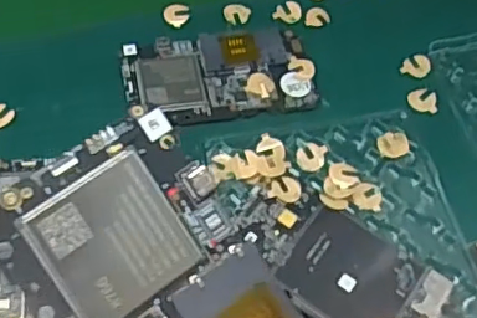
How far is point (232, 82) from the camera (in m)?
0.467
